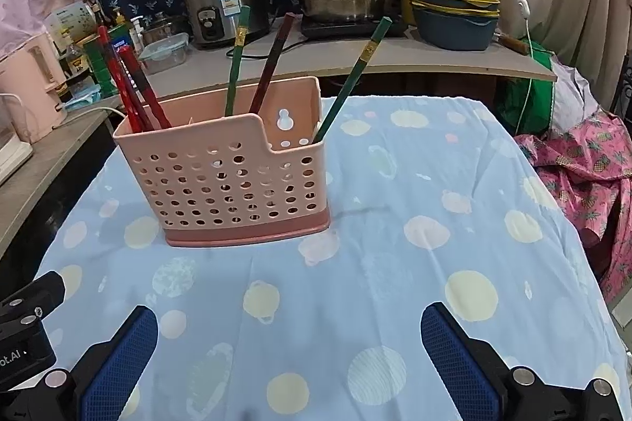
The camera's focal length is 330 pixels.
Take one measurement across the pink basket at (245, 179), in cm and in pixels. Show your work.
True size: about 15.8 cm
Opposite edges: (213, 90), (234, 244)
Size in the image = sqrt((234 - 213)^2 + (244 - 90)^2) = 155 px
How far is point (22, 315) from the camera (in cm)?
9.8
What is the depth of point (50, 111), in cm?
61.4
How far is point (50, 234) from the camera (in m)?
0.593
